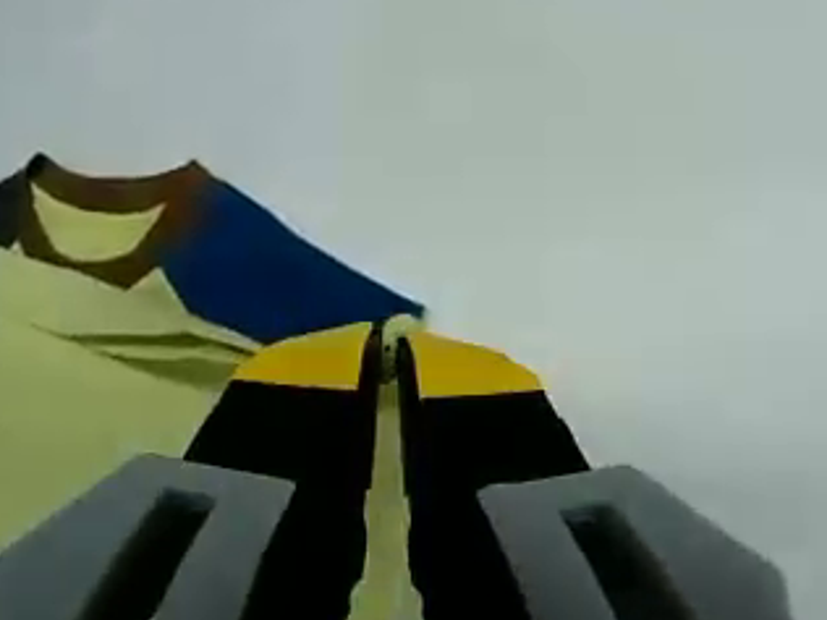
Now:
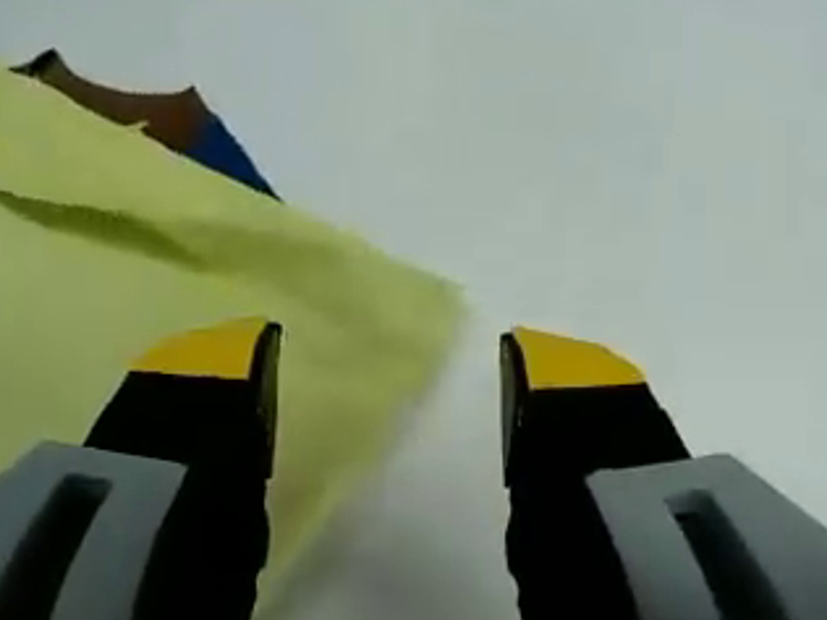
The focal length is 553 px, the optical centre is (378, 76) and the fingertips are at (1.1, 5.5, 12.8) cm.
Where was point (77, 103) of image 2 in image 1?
[81, 209]
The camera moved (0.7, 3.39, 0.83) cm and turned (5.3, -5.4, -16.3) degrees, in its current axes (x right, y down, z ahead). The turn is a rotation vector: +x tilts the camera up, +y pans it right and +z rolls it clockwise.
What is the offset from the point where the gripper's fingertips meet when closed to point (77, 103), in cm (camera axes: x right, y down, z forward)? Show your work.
In image 1: (81, 209)
Lens distortion: significant, but it mostly cancels in the depth
Without the rotation = (81, 209) rotated by (-5.3, 5.4, 16.3) degrees = (108, 176)
Disparity in y = 176 − 103 = 73 px
Pixels from centre = 176 − 76 = 100 px
Depth = (focal length × move down − pixels from centre × move ahead) / disparity = (553 × 3.39 − 100 × 0.83) / 73 = (1874.67 − 83) / 73 = 1791.67 / 73 = 24.5 cm
Right of the camera ≈ -14.9 cm
Down from the camera ≈ 1.3 cm
Offset = (right, down, depth) − fingertips = (-14.9, 1.3, 24.5) − (1.1, 5.5, 12.8) = (-16.0, -4.2, 11.7) cm
Is that point where the fingertips would close? no
